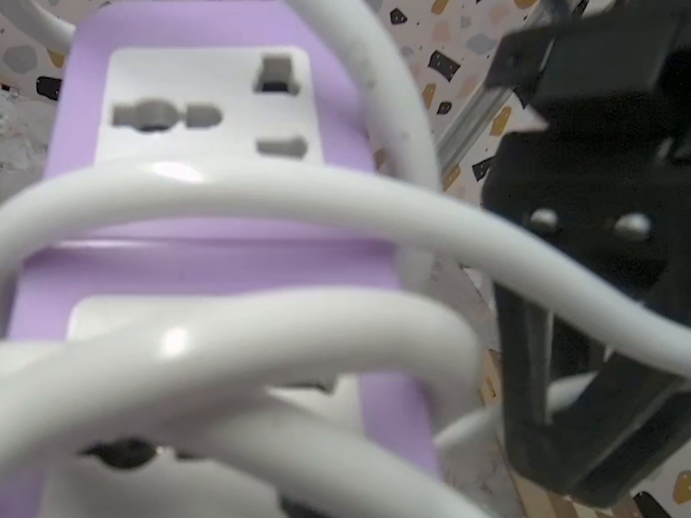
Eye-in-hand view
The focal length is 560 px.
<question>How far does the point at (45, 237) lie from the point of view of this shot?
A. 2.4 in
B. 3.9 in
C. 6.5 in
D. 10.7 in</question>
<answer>A. 2.4 in</answer>
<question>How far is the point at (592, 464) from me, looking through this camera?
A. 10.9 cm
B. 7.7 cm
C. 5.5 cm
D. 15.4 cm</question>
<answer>D. 15.4 cm</answer>
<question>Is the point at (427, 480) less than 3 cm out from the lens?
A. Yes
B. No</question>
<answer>B. No</answer>
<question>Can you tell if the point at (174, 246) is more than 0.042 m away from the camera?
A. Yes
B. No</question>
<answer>A. Yes</answer>
